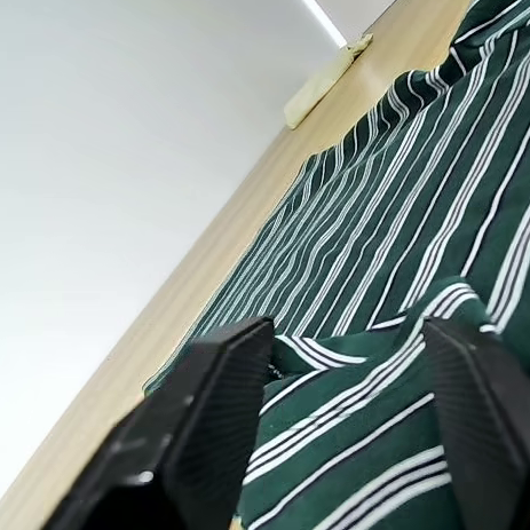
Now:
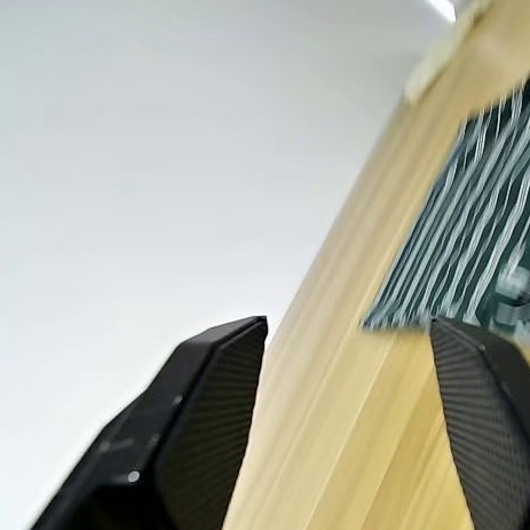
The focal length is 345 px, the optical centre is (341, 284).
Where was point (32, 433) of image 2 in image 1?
out of view
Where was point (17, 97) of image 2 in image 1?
out of view
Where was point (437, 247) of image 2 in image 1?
[240, 302]
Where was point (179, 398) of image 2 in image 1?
on the gripper
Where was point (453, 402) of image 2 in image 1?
on the gripper
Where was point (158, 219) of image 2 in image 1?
out of view
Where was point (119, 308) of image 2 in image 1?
out of view
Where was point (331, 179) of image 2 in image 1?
[183, 185]
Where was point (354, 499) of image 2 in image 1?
out of view
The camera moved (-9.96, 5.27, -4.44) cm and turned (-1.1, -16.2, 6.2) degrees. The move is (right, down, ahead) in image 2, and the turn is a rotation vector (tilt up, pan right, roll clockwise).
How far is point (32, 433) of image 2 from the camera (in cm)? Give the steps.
Match in image 1: out of view, so can't triangulate
Depth ≈ 55.3 cm
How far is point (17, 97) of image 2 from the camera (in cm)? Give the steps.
Match in image 1: out of view, so can't triangulate
Depth ≈ 55.2 cm
